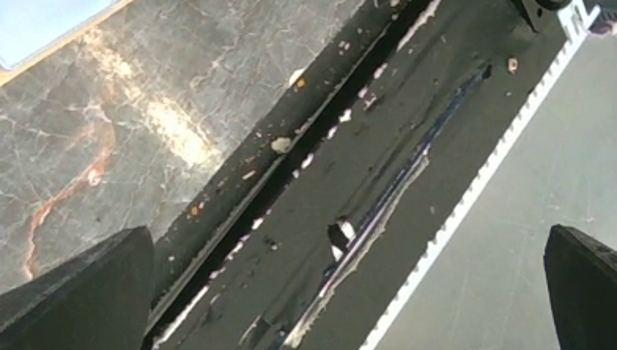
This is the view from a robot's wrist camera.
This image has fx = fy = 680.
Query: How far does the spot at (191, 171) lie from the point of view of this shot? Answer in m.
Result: 0.316
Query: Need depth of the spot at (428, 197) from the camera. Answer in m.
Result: 0.418
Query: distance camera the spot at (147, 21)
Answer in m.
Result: 0.288
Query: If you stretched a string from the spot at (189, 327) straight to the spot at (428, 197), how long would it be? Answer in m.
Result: 0.167
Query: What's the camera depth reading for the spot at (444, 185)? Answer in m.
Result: 0.424
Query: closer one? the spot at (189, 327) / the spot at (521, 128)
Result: spot at (189, 327)
